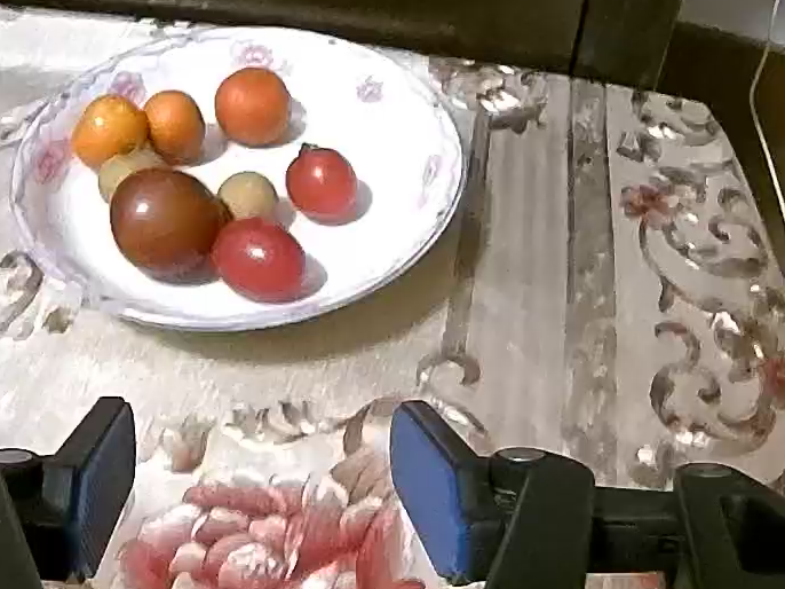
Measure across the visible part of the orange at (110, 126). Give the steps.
True size ≈ 3.3 cm
Endpoints: (72, 146), (141, 111)
Size in the image = √((141 − 72)² + (146 − 111)²) = 77 px
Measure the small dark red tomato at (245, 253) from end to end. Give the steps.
True size ≈ 3.4 cm
Endpoints: (214, 243), (303, 273)
Size in the image = √((303 − 214)² + (273 − 243)²) = 94 px
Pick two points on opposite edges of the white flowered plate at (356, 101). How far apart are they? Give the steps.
True size ≈ 17.9 cm
Endpoints: (12, 179), (464, 179)
Size in the image = 464 − 12 = 452 px
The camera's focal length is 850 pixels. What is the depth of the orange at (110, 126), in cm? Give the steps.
Distance from the camera = focal length × true size ÷ size in the image = 850 × 3.3 ÷ 77 = 36.4 cm
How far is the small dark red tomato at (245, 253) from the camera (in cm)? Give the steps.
Distance from the camera = focal length × true size ÷ size in the image = 850 × 3.4 ÷ 94 = 30.7 cm
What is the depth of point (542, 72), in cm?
41.2
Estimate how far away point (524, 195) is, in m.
0.361
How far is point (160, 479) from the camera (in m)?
0.268
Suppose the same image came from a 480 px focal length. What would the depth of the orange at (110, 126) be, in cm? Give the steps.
Distance from the camera = focal length × true size ÷ size in the image = 480 × 3.3 ÷ 77 = 20.6 cm
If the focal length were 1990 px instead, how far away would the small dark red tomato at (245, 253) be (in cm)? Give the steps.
Distance from the camera = focal length × true size ÷ size in the image = 1990 × 3.4 ÷ 94 = 72.0 cm
